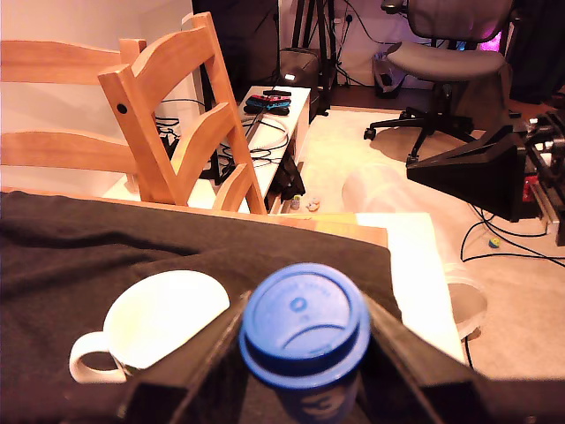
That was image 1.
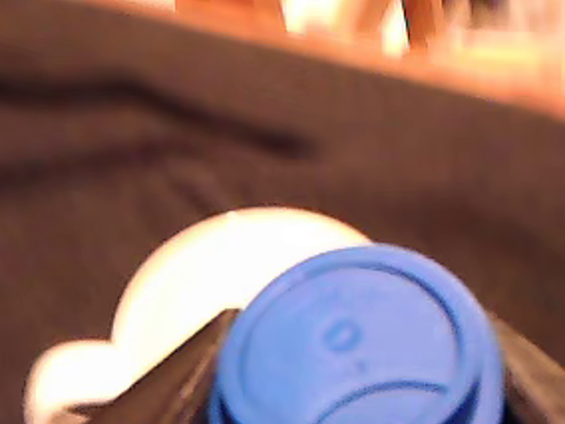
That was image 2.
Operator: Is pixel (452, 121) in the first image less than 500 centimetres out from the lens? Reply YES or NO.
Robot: YES.
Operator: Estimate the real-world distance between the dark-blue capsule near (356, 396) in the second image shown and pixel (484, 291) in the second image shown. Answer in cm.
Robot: 25.5
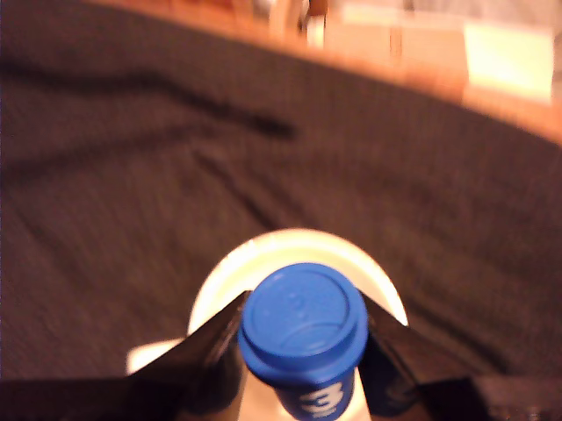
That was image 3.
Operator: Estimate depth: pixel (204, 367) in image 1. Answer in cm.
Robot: 8.6
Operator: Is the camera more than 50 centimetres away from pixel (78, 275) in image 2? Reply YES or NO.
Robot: NO.
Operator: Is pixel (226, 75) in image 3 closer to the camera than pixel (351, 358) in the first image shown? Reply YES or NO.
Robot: NO.
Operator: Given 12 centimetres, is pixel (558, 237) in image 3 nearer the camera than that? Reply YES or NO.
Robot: NO.
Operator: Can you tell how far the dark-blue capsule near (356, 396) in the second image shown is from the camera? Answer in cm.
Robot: 9.0
